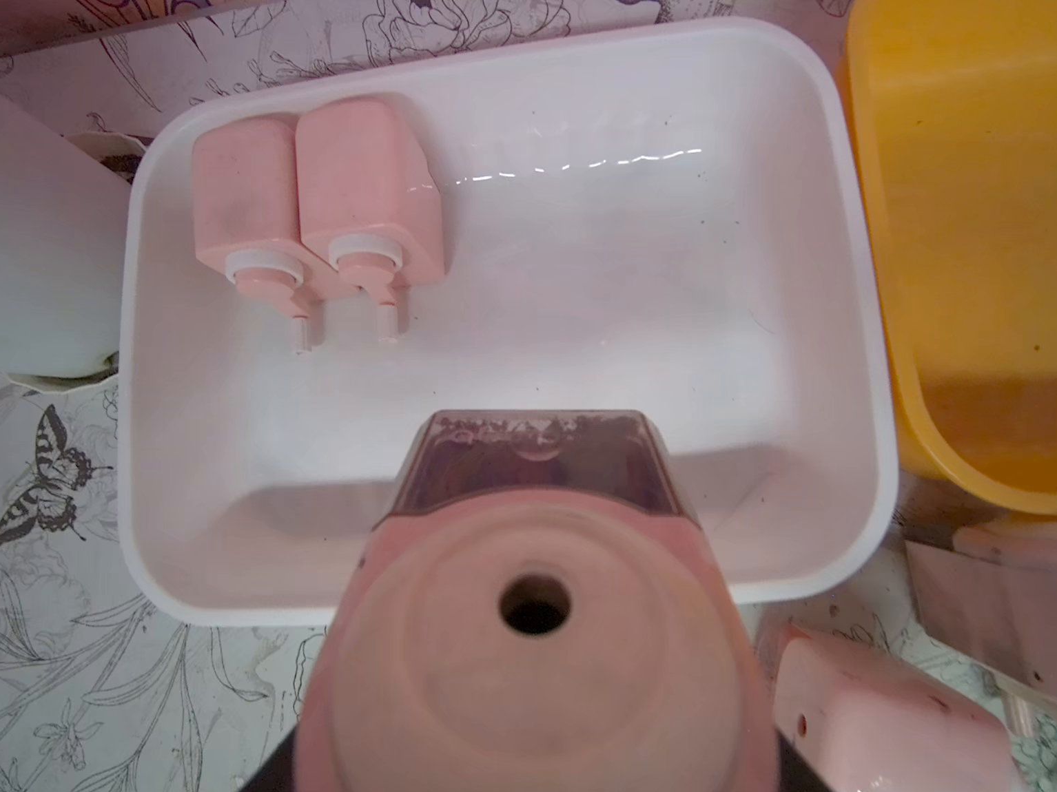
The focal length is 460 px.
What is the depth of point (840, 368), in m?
0.194
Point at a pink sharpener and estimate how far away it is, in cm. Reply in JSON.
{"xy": [534, 644], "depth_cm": 5.7}
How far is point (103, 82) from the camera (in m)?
0.327
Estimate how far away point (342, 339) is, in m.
0.285
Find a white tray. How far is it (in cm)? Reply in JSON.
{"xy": [857, 357], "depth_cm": 18.6}
